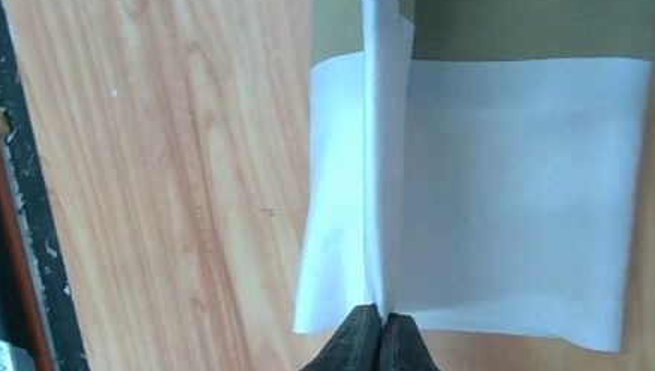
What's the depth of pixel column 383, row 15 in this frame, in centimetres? approx. 15.7 cm
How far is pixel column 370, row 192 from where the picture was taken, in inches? approx. 6.2 in
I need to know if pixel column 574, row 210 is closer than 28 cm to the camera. yes
